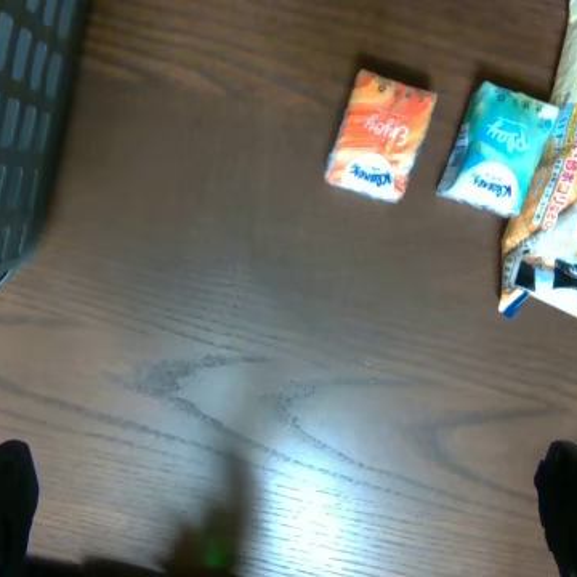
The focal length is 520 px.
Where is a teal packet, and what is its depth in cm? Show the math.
Position in the image: (510, 121)
Edges: (477, 205), (519, 93)
Size in the image = sqrt((519 - 477)^2 + (205 - 93)^2) = 120 px
Actual size ≈ 7.4 cm
Depth = focal length * actual size / size in the image = 520 * 7.4 / 120 = 32.1 cm
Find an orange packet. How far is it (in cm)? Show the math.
Position in the image: (390, 109)
Edges: (362, 193), (398, 83)
Size in the image = sqrt((398 - 362)^2 + (193 - 83)^2) = 116 px
Actual size ≈ 7.2 cm
Depth = focal length * actual size / size in the image = 520 * 7.2 / 116 = 32.3 cm
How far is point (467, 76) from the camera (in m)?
0.354
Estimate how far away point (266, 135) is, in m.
0.366
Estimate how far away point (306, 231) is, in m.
0.374
